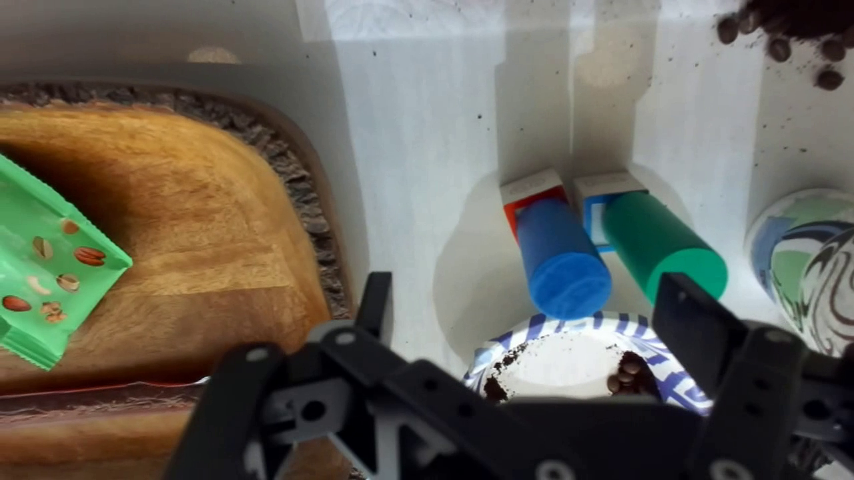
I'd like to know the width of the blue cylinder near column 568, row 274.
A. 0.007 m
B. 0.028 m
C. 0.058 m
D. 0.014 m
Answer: B. 0.028 m
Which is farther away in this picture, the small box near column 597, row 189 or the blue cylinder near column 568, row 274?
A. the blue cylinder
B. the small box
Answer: B. the small box
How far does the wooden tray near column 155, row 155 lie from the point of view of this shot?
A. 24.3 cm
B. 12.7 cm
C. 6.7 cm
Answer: A. 24.3 cm
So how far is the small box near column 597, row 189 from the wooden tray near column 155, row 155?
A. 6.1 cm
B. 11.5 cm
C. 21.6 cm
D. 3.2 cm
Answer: C. 21.6 cm
